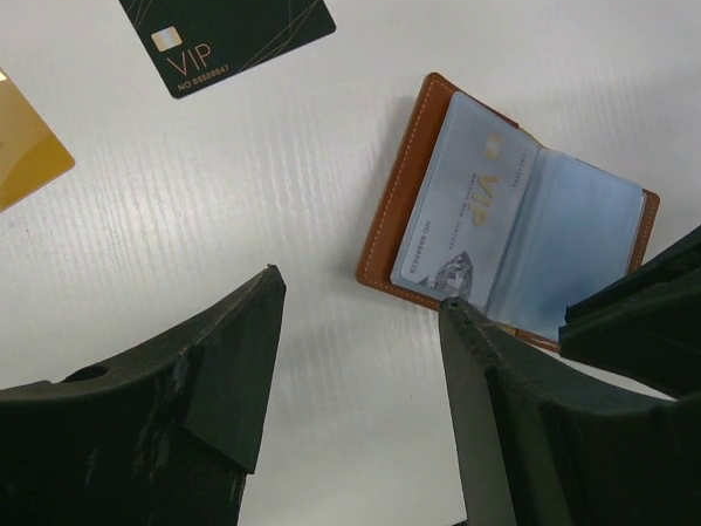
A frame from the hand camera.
1. Horizontal direction for moving the dark card at pixel (208, 22) to the whitish-blue credit card at pixel (482, 162)? (left/right)
Options: right | left
right
2. Which side of the frame should the tan-gold card at pixel (35, 157) be slid toward to align with the gripper?
Options: left | right
right
3. Getting the card holder at pixel (430, 109) to the tan-gold card at pixel (35, 157) means moving it which way on screen, right or left?
Options: right | left
left
4. which way does the card holder at pixel (430, 109) move in the image to get to the dark card at pixel (208, 22), up or down?
Options: down | up
up
5. Vertically in the frame, which direction is the dark card at pixel (208, 22) from the tan-gold card at pixel (35, 157): down or up?
Options: down | up
up
6. Relative to the photo, should the dark card at pixel (208, 22) be pushed down or up so it arrives at the whitish-blue credit card at pixel (482, 162)?
Options: down | up
down
